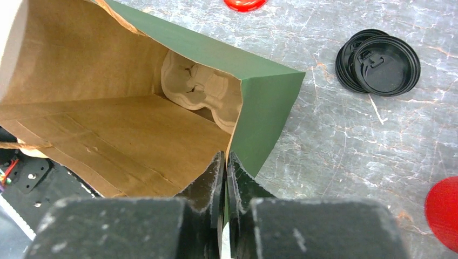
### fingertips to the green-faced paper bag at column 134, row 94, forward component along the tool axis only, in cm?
17.8 cm

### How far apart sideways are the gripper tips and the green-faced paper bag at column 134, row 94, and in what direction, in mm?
left by 138 mm

